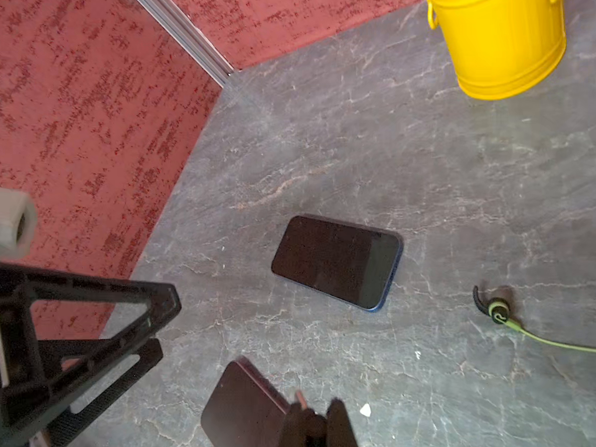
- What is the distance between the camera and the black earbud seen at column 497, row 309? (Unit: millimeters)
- 237 millimeters
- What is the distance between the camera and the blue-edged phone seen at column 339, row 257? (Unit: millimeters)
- 341 millimeters
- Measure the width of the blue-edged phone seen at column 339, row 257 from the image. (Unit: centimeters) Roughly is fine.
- 7 centimeters
